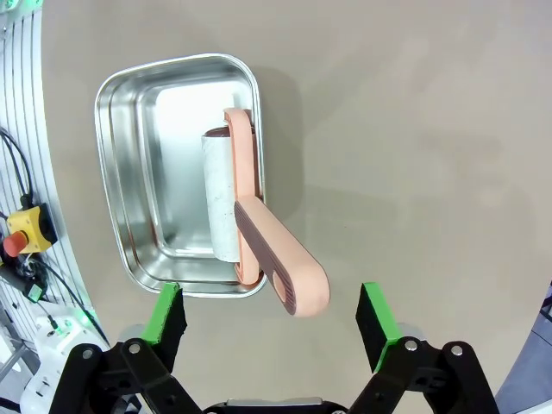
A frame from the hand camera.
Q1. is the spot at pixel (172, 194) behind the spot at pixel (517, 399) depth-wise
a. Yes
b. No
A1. b

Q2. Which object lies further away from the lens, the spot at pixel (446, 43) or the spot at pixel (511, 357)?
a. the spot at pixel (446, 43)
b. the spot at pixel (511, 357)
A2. b

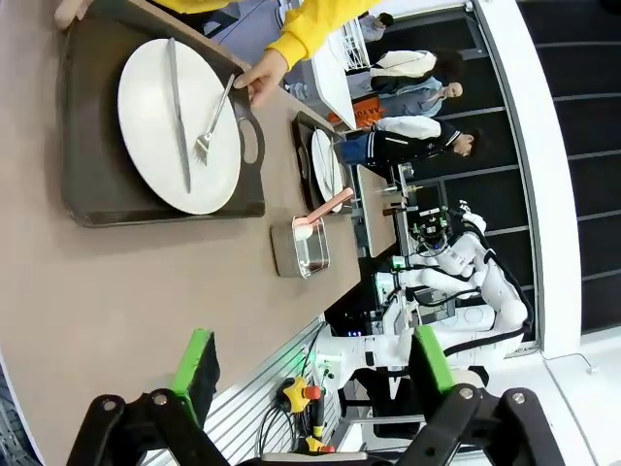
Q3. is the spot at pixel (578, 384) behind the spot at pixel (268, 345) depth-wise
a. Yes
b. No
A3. a

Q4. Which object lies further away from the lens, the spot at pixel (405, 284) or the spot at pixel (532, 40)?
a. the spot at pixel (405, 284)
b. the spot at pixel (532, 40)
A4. b

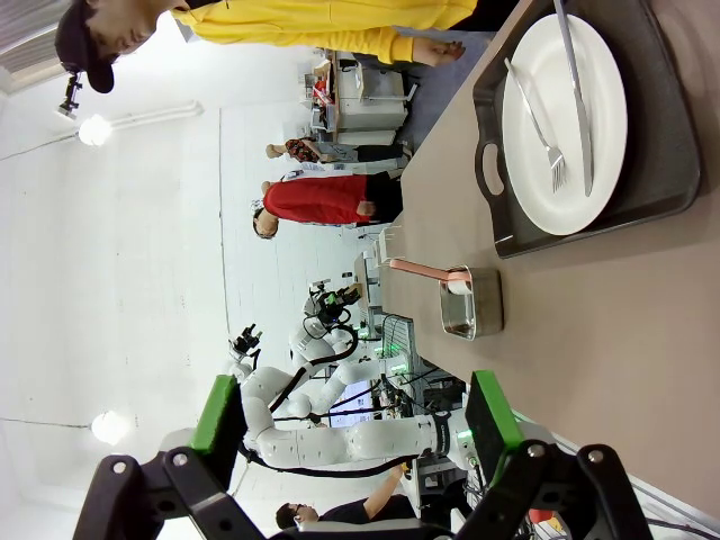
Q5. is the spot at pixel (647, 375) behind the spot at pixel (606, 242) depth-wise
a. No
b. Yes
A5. a

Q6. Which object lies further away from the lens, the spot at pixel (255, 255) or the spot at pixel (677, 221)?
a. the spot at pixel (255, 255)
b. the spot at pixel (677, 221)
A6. a

